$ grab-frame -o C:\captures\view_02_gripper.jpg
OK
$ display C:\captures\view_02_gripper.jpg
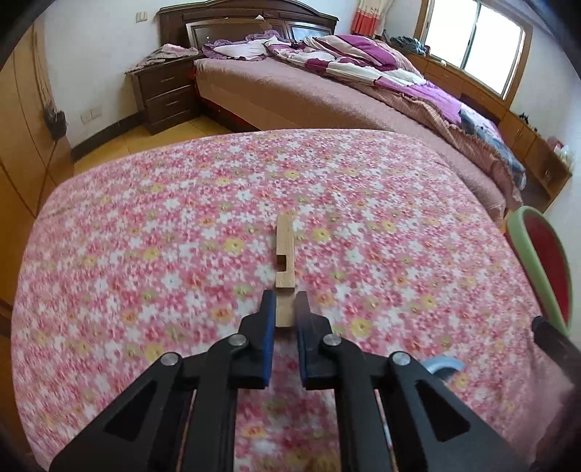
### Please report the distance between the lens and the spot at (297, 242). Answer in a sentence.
The spot at (297, 242) appears at a camera distance of 15.1 centimetres.

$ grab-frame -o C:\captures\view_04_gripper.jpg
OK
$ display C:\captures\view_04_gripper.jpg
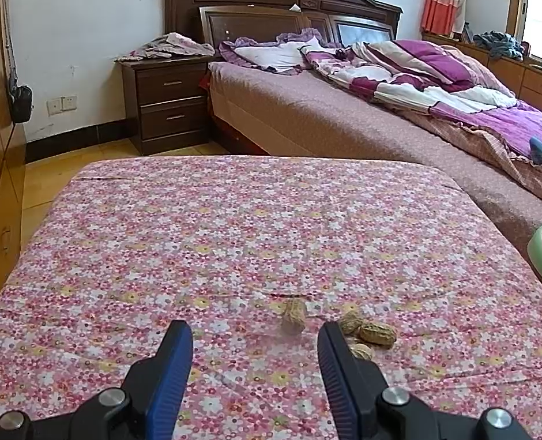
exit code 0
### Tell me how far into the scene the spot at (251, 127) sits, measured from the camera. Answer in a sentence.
Relative to the camera, the spot at (251, 127) sits at a depth of 156.8 centimetres.

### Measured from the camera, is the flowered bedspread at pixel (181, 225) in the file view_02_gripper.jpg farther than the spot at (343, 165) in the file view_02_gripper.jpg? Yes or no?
no

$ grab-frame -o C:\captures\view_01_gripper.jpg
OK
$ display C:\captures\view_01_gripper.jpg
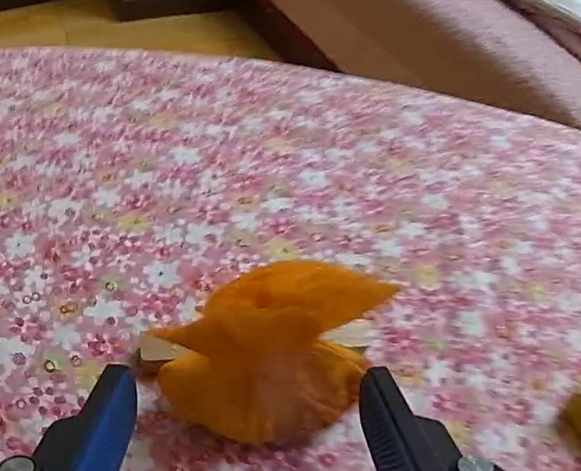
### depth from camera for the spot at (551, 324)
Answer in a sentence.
In camera coordinates, the spot at (551, 324) has a depth of 18.8 centimetres.

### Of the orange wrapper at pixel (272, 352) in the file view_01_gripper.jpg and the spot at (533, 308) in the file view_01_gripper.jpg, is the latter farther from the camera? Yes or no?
yes

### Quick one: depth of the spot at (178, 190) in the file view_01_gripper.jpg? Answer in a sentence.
The camera's distance to the spot at (178, 190) in the file view_01_gripper.jpg comes out to 20.2 centimetres.

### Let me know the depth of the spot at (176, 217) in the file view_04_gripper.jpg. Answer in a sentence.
Measured from the camera, the spot at (176, 217) in the file view_04_gripper.jpg is 37.3 centimetres away.

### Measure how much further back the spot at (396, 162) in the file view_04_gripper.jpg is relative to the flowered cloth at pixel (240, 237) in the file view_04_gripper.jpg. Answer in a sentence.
The front-to-back separation from the flowered cloth at pixel (240, 237) in the file view_04_gripper.jpg back to the spot at (396, 162) in the file view_04_gripper.jpg is 18.8 centimetres.

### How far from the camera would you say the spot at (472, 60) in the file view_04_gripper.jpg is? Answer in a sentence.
The camera's distance to the spot at (472, 60) in the file view_04_gripper.jpg comes out to 160.6 centimetres.

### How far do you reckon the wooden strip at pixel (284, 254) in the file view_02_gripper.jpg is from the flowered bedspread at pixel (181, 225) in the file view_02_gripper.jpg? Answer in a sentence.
The actual distance between the wooden strip at pixel (284, 254) in the file view_02_gripper.jpg and the flowered bedspread at pixel (181, 225) in the file view_02_gripper.jpg is close to 7.9 centimetres.

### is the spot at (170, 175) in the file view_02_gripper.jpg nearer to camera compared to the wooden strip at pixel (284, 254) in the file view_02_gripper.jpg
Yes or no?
no

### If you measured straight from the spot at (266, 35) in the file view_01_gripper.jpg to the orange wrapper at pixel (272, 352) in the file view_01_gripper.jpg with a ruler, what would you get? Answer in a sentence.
The distance from the spot at (266, 35) in the file view_01_gripper.jpg to the orange wrapper at pixel (272, 352) in the file view_01_gripper.jpg is 151.2 centimetres.

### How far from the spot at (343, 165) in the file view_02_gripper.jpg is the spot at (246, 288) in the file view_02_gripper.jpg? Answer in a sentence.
The estimated distance from the spot at (343, 165) in the file view_02_gripper.jpg to the spot at (246, 288) in the file view_02_gripper.jpg is 15.4 centimetres.

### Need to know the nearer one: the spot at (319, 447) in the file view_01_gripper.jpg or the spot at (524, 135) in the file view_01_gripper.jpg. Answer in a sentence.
Weighing the spot at (319, 447) in the file view_01_gripper.jpg against the spot at (524, 135) in the file view_01_gripper.jpg for camera distance, the nearer is the spot at (319, 447) in the file view_01_gripper.jpg.

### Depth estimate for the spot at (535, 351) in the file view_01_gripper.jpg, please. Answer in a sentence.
From where the picture was taken, the spot at (535, 351) in the file view_01_gripper.jpg is about 17.7 centimetres away.

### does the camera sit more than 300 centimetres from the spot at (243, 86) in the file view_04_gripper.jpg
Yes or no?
no

